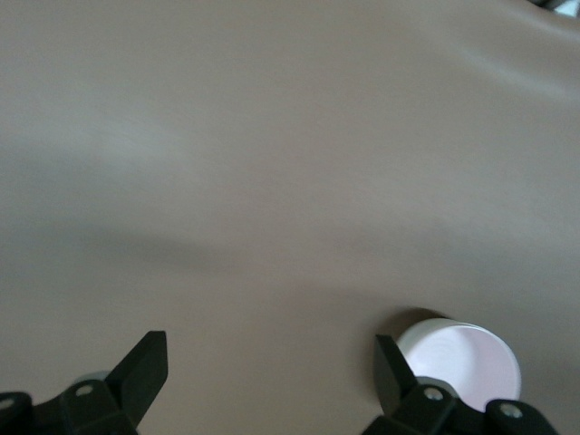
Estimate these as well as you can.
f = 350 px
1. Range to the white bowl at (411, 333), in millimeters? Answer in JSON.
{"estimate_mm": 358}
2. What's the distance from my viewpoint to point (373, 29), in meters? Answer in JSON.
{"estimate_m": 0.352}
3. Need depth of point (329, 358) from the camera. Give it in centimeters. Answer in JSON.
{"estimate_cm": 37.2}
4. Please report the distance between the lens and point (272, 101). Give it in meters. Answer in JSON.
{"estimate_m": 0.354}
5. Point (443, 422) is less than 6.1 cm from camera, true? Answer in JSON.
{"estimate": false}
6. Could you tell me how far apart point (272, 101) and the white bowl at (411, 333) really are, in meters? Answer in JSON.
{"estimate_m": 0.275}
